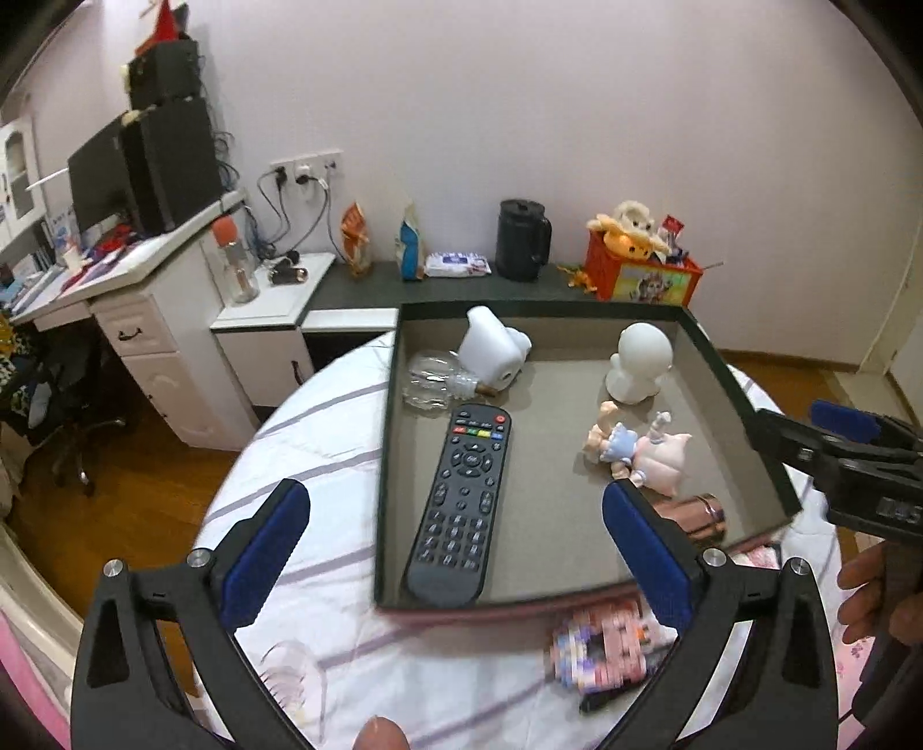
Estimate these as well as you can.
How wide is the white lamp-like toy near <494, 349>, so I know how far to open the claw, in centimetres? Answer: 5.1 cm
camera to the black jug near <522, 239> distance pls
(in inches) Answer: That's 36.0 in.
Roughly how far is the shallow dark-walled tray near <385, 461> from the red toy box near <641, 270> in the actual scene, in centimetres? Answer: The distance is about 93.9 cm.
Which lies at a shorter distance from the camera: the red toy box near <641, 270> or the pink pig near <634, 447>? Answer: Looks like the pink pig.
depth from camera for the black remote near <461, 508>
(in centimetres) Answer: Approximately 20.6 cm.
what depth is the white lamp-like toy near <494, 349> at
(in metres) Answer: The white lamp-like toy near <494, 349> sits about 0.267 m away.
